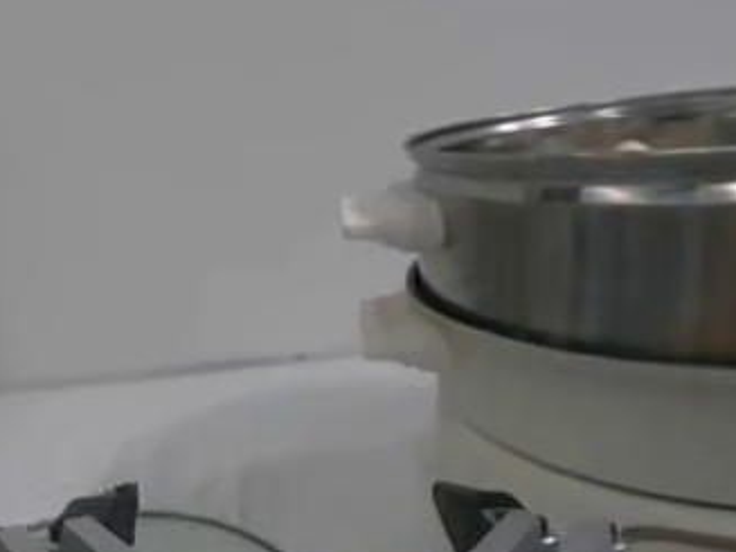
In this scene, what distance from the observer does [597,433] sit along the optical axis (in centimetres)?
30.0

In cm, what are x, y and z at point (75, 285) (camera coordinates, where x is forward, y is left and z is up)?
(66.5, 27.5, -0.8)

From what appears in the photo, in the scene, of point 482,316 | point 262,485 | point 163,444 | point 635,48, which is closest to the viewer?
point 482,316

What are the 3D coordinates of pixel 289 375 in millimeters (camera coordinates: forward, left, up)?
(677, 74, -91)

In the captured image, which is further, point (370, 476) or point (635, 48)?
point (635, 48)

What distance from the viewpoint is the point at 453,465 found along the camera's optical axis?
0.38 m

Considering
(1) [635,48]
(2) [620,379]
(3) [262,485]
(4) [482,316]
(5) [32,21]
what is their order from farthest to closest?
(1) [635,48], (5) [32,21], (3) [262,485], (4) [482,316], (2) [620,379]

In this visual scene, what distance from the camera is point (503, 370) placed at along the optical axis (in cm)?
32.3

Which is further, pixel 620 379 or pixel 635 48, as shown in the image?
pixel 635 48

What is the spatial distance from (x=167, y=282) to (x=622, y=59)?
442 millimetres

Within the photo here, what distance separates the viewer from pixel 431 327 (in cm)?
35.8

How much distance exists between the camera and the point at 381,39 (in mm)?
649

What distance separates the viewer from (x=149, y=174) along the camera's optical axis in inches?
25.64

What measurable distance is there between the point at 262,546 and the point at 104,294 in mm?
350

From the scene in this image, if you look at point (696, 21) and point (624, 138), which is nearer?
point (624, 138)

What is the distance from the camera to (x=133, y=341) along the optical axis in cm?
68.5

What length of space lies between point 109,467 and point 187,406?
0.11m

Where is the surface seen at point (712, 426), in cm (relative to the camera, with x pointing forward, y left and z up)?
(27.7, -11.9, -5.3)

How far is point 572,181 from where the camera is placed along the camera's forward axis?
27.6 cm

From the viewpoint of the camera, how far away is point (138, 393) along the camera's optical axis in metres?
0.66

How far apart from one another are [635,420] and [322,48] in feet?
1.49

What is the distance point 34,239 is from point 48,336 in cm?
9.5

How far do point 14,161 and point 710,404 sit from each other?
0.58 m
